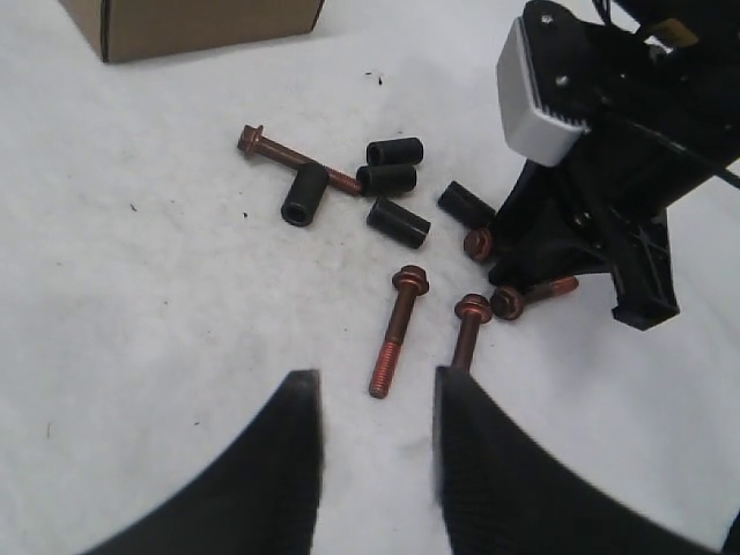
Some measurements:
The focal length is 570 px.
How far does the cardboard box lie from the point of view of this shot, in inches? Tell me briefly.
Somewhere near 11.7 in.
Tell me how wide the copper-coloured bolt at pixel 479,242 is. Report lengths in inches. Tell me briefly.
0.7 in or so.
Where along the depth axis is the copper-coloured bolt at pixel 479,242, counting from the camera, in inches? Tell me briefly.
Estimated at 13.2 in.
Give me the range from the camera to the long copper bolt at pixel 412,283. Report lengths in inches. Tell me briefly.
11.8 in, roughly.
